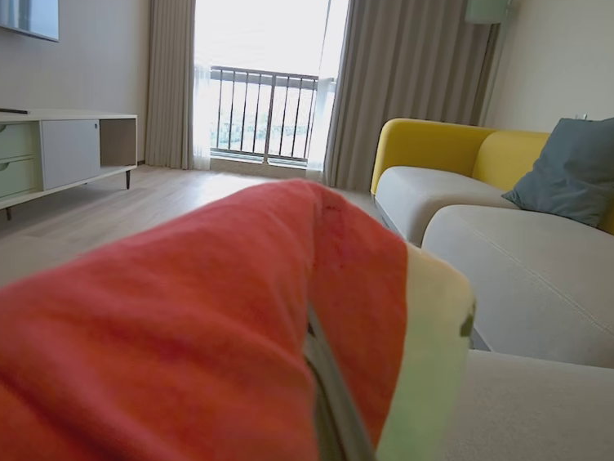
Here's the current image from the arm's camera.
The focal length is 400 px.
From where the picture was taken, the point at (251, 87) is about 3.55 m away.
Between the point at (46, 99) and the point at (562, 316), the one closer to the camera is the point at (562, 316).
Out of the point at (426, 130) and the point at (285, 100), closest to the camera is the point at (426, 130).
